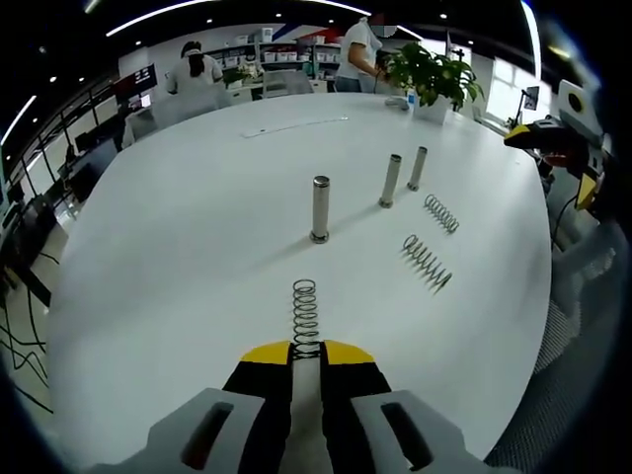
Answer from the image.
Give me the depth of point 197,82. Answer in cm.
131.7 cm
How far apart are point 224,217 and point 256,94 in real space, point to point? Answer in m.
2.964 m
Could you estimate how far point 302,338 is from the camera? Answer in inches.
5.0 in
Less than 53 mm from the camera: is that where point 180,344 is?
no
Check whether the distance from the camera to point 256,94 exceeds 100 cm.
yes
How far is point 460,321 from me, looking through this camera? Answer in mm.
127 mm
